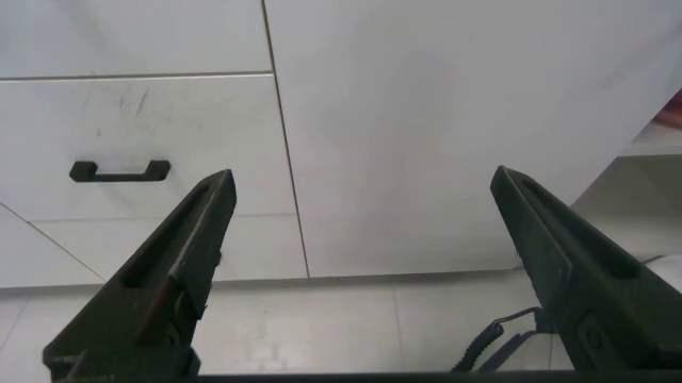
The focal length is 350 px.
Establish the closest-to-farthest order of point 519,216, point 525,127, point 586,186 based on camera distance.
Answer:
point 519,216 < point 525,127 < point 586,186

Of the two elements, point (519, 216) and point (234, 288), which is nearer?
point (519, 216)

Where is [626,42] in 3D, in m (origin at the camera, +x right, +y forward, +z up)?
(0.256, 0.300, 0.138)

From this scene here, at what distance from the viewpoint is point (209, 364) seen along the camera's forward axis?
0.659m

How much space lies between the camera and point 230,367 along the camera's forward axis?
657 mm

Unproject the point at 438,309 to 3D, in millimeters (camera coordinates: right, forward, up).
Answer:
(213, 729, -237)

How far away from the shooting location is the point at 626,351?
69 mm

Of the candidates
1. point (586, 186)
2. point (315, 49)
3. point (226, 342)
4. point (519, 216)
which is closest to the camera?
point (519, 216)

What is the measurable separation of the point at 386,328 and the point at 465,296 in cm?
19.1

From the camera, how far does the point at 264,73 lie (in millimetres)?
304

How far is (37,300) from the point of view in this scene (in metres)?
0.724

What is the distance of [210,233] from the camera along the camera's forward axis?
0.103 m

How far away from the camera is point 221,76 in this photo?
0.991 ft

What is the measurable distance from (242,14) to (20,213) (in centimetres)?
43.0

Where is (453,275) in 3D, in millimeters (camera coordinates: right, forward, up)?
(261, 779, -176)

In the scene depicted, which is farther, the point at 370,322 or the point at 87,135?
the point at 370,322

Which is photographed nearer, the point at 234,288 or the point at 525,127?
the point at 525,127

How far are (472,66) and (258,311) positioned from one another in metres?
0.613

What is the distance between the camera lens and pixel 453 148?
1.294 ft

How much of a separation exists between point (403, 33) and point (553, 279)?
0.800ft

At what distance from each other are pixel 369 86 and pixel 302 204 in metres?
0.199

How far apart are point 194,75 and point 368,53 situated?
0.152m

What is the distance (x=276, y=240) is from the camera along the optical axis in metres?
0.537
